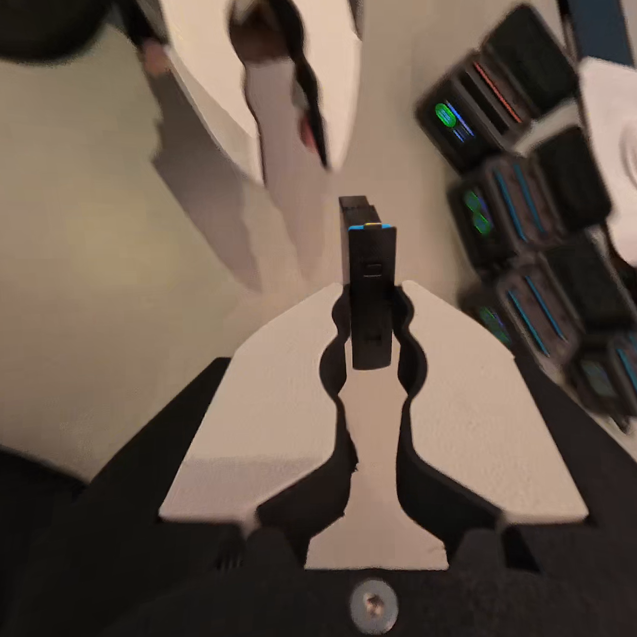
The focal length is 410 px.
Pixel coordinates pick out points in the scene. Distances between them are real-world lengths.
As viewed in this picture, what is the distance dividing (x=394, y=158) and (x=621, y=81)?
0.32m

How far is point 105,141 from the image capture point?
261 millimetres

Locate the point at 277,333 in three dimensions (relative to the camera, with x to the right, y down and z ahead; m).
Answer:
(-0.009, 0.004, 0.105)

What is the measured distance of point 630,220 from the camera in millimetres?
388

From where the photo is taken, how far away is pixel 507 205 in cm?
28.1

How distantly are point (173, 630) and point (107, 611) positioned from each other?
0.039 feet

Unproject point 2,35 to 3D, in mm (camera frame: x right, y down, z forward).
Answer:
(-161, -148, 240)

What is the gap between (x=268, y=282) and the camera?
27.7 centimetres

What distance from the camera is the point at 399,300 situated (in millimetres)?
117

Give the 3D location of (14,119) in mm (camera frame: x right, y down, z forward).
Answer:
(-161, -109, 250)

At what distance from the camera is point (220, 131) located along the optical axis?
171 mm

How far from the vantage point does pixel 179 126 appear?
275 mm

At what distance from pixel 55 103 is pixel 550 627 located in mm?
315

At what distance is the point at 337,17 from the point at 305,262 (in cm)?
14.5

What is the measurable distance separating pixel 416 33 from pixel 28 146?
297mm

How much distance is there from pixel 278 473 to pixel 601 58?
1.843ft

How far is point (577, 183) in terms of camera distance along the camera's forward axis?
0.906 ft

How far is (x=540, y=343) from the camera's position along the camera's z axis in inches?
10.59
